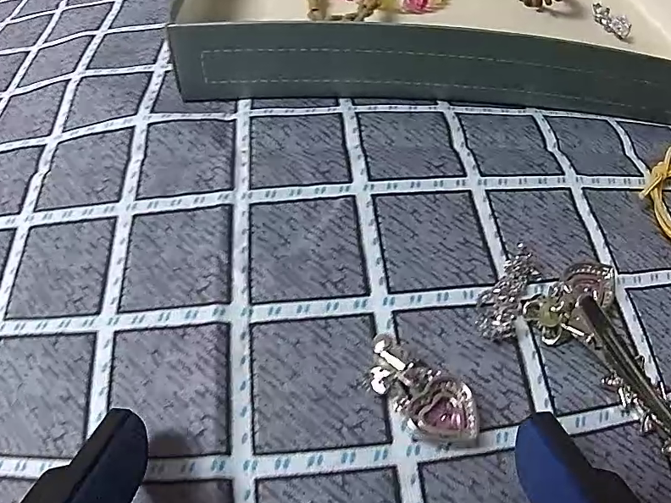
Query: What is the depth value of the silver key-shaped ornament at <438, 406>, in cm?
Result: Approximately 12.6 centimetres.
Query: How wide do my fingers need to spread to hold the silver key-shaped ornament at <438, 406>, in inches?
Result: 0.6 inches wide.
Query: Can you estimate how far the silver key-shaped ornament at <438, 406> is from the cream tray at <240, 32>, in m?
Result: Straight line: 0.141 metres.
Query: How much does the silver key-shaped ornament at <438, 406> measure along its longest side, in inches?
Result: Roughly 1.3 inches.
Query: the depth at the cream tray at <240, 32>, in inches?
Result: Somewhere near 6.7 inches.
